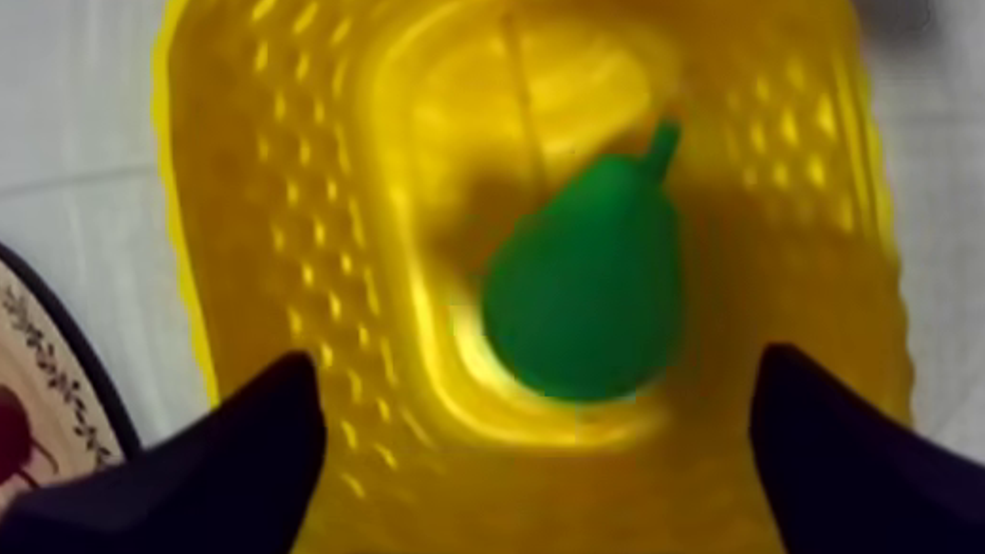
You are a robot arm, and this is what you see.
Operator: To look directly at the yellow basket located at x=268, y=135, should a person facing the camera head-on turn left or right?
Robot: Right
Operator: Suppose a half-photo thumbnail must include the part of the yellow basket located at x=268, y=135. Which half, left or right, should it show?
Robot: Left
